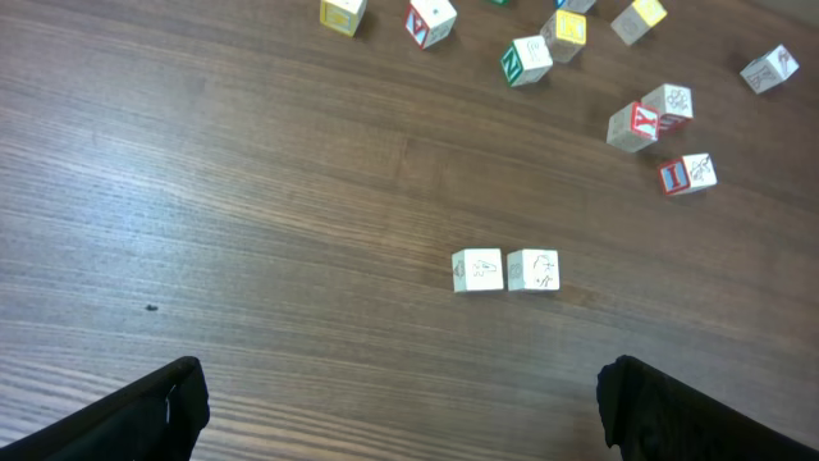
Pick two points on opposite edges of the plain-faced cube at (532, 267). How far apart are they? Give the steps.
Physical size ≈ 3.0 cm
Edges: (532, 250), (532, 290)
Apparent size = 290 - 250 = 40 px
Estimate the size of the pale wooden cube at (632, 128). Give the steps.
Physical size ≈ 4.4 cm
Edges: (632, 103), (632, 151)
Apparent size = 151 - 103 = 48 px
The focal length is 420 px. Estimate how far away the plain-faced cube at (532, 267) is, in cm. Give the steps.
Distance from the camera = focal length × physical size / apparent size = 420 × 3.0 / 40 = 31.5 cm
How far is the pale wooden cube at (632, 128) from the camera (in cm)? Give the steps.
Distance from the camera = focal length × physical size / apparent size = 420 × 4.4 / 48 = 38.5 cm
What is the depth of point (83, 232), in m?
0.279
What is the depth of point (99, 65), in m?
0.304
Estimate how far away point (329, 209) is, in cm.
31.9
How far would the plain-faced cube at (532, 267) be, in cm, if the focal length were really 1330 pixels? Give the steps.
Distance from the camera = focal length × physical size / apparent size = 1330 × 3.0 / 40 = 99.8 cm
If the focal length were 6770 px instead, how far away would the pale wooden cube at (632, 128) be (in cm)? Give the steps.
Distance from the camera = focal length × physical size / apparent size = 6770 × 4.4 / 48 = 620.6 cm
